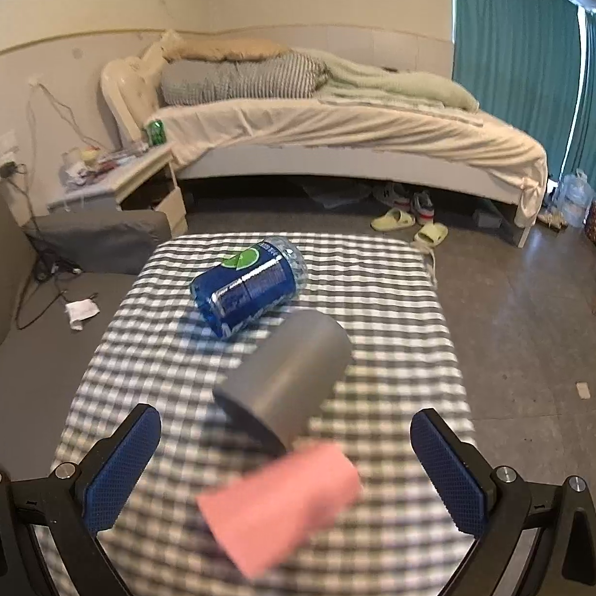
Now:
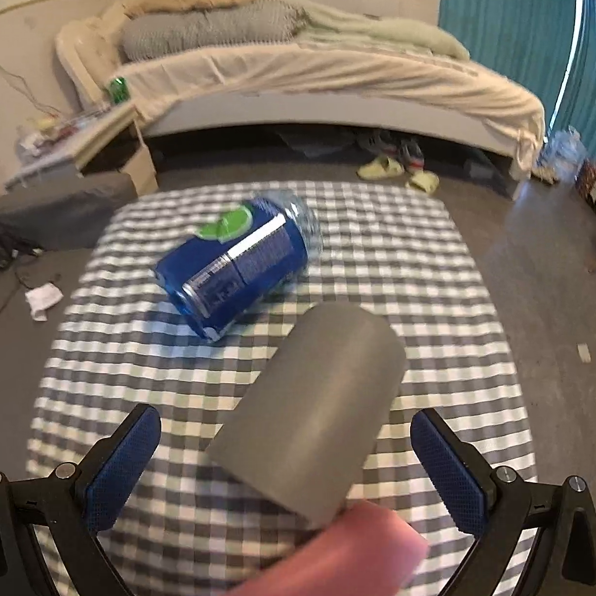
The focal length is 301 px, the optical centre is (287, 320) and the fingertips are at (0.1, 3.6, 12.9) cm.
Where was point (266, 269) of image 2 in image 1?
[265, 290]
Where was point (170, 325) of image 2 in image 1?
[197, 327]
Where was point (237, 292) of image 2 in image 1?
[244, 303]
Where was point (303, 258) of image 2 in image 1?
[292, 286]
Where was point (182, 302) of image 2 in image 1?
[208, 309]
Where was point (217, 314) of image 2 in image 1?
[231, 316]
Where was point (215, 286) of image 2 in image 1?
[231, 297]
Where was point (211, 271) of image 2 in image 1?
[229, 287]
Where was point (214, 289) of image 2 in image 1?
[230, 299]
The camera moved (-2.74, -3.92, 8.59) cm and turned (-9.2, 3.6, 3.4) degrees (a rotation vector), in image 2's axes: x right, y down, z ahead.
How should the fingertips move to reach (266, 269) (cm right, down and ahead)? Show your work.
Same point in image 1: (265, 290)
Lens distortion: small
Without the rotation = (265, 290) rotated by (9.2, -3.6, -3.4) degrees = (242, 242)
Shift in y = 242 − 269 = -27 px
Pixels from centre = 242 − 320 = -78 px
Depth = (focal length × move down − pixels from centre × move ahead) / shift = (301 × (-3.92) − (-78) × 8.59) / (-27) = (-1179.92 − (-670.02)) / (-27) = -509.9 / (-27) = 18.9 cm
Right of the camera = (x − centre x) × depth / focal length = (266 − 287) × 18.9 / 301 = -1.3 cm
Down from the camera = (y − centre y) × depth / focal length = (269 − 320) × 18.9 / 301 = -3.2 cm
From the fingertips = (right, down, depth) − fingertips = (-1.3, -3.2, 18.9) − (0.1, 3.6, 12.9) = (-1.4, -6.8, 6.0) cm
Between the fingers? no
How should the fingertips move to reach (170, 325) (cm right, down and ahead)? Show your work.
Same point in image 1: (197, 327)
Lens distortion: small
Without the rotation = (197, 327) rotated by (9.2, -3.6, -3.4) degrees = (174, 284)
Shift in y = 284 − 325 = -41 px
Pixels from centre = 284 − 320 = -36 px
Depth = (focal length × move down − pixels from centre × move ahead) / shift = (301 × (-3.92) − (-36) × 8.59) / (-41) = (-1179.92 − (-309.24)) / (-41) = -870.68 / (-41) = 21.2 cm
Right of the camera ≈ -8.7 cm
Down from the camera ≈ 0.3 cm
From the fingertips = (right, down, depth) − fingertips = (-8.7, 0.3, 21.2) − (0.1, 3.6, 12.9) = (-8.8, -3.3, 8.3) cm
Between the fingers? no
